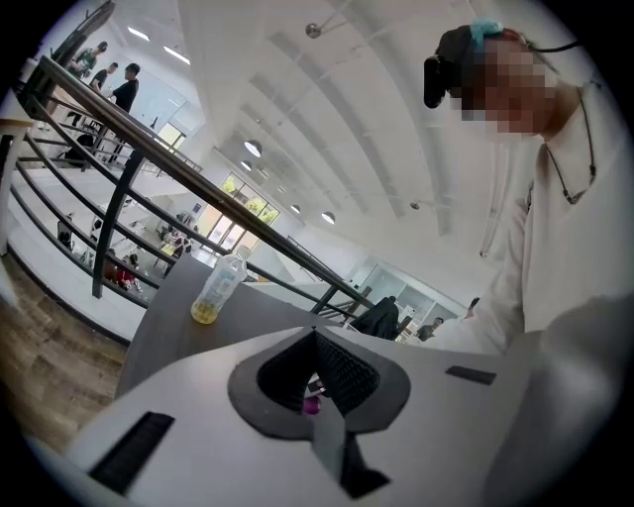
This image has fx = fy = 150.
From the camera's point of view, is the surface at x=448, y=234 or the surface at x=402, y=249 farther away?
surface at x=402, y=249

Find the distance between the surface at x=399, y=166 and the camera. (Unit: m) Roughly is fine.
2.7

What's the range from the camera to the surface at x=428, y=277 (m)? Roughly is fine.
3.1

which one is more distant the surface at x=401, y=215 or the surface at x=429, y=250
surface at x=401, y=215

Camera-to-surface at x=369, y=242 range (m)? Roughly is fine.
4.9

